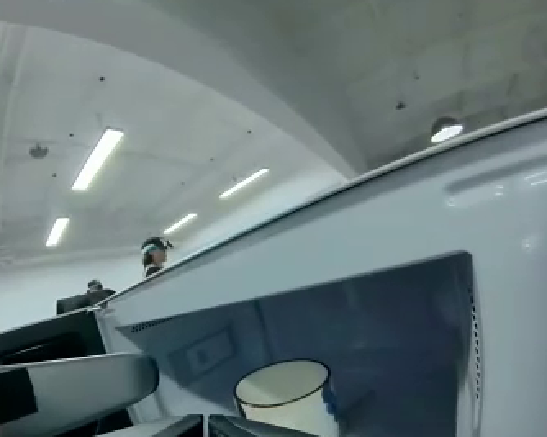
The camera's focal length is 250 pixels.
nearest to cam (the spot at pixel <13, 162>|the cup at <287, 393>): cup at <287, 393>
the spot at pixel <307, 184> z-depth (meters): 5.61
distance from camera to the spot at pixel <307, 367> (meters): 0.18
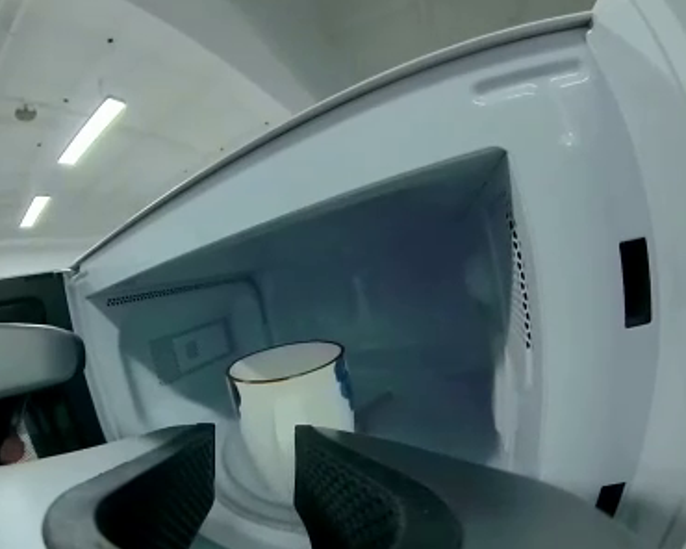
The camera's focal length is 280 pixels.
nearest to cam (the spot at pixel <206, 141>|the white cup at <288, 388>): white cup at <288, 388>
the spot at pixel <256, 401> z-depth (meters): 0.13
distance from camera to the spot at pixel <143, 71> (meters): 2.22
